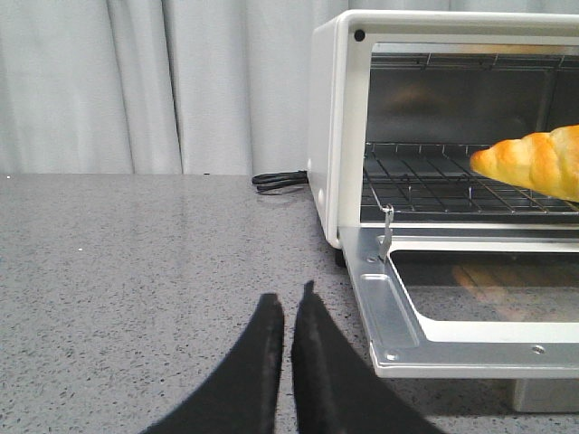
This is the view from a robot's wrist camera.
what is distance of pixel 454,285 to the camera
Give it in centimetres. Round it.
35 centimetres
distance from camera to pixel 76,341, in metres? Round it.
0.29 metres
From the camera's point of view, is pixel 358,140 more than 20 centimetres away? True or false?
true
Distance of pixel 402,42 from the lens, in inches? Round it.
12 inches
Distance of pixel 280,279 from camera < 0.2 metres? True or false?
false
